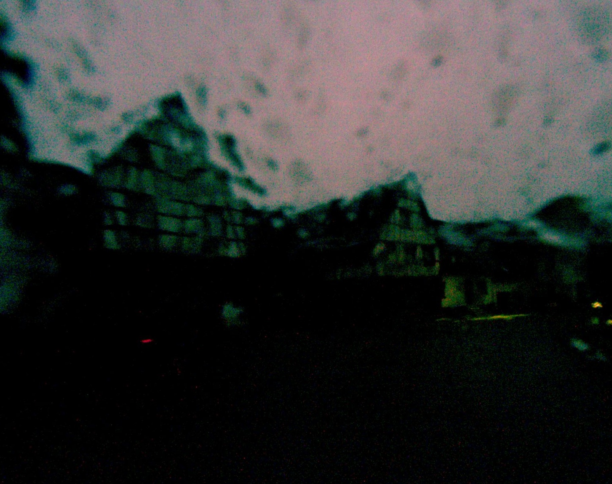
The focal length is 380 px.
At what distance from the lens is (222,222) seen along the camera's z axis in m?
19.5

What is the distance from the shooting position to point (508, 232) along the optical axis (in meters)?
46.7

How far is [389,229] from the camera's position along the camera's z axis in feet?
74.9

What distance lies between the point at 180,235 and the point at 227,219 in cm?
257

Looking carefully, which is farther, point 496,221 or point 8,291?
point 496,221

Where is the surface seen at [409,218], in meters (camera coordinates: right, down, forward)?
(6.58, -1.46, 24.31)

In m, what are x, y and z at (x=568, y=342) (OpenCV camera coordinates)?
(9.96, 3.69, 13.26)

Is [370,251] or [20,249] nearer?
[20,249]

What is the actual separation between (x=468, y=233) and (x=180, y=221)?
2953 cm

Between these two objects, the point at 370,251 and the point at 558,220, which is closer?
the point at 370,251

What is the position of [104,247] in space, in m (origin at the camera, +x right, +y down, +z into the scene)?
(-7.85, 0.32, 16.07)

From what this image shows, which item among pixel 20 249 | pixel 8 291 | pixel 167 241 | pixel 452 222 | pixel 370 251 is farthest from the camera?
pixel 452 222

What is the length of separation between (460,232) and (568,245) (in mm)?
13879

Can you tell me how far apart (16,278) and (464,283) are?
30.8 metres

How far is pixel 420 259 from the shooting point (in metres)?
24.5

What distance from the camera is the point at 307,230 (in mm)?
29640

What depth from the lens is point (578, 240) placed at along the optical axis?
39404 mm

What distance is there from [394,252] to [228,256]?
9.80 m

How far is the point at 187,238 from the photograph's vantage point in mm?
18220

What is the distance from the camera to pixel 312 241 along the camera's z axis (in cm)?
2749

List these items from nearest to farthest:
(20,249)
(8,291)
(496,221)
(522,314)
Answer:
(8,291) < (20,249) < (522,314) < (496,221)

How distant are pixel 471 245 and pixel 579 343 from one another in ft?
76.6

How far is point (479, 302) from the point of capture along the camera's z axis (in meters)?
33.6
